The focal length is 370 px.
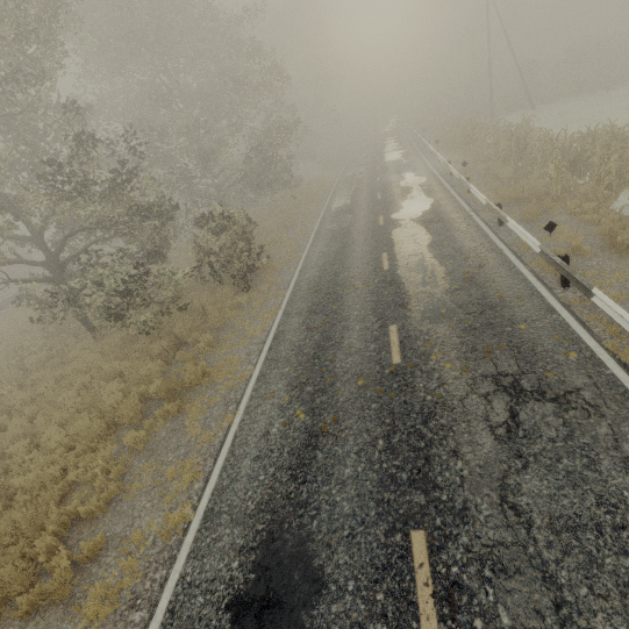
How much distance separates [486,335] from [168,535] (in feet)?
23.1

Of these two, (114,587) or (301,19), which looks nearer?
(114,587)

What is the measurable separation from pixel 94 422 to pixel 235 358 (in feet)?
12.7

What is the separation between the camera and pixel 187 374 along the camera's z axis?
1008 centimetres

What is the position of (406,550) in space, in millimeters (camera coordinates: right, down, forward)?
(1169, 2977, 4754)

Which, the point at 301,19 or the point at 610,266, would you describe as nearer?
the point at 610,266

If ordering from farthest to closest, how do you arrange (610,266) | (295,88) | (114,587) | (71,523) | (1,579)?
(295,88) > (610,266) > (71,523) > (1,579) > (114,587)

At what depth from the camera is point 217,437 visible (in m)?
8.20

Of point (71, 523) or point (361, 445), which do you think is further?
point (71, 523)

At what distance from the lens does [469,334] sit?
26.3ft

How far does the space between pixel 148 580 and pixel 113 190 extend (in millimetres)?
11068

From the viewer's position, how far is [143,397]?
10.9 metres

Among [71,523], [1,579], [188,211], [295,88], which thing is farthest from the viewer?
[295,88]

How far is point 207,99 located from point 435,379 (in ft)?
81.2

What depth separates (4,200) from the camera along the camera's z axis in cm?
1292

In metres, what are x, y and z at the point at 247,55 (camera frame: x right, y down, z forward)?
(-3.90, -15.11, 21.38)

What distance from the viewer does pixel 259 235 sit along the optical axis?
73.8 feet

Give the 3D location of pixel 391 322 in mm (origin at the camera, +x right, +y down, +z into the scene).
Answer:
(1962, 197, 9392)

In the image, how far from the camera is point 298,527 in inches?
219

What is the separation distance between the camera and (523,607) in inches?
154
